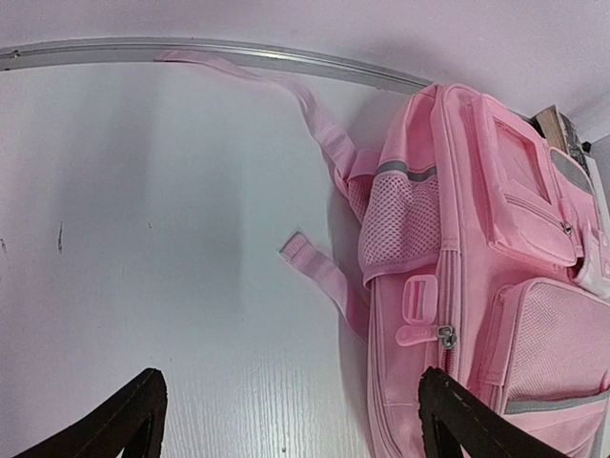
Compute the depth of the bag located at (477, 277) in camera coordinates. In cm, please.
19.0 centimeters
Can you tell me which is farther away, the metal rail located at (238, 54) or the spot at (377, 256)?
the metal rail located at (238, 54)
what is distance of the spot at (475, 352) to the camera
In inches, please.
6.8 inches
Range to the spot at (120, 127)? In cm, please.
26.5 centimeters
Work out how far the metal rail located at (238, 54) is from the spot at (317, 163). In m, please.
0.157 meters
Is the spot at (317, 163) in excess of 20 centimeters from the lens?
yes
